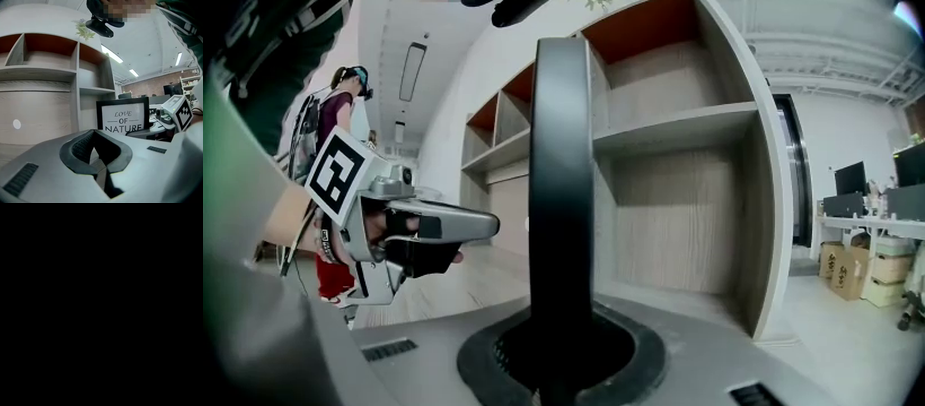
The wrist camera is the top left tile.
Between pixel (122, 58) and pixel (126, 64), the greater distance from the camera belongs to pixel (126, 64).
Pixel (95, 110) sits 450 mm from the camera.
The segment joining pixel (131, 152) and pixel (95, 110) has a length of 411 mm.
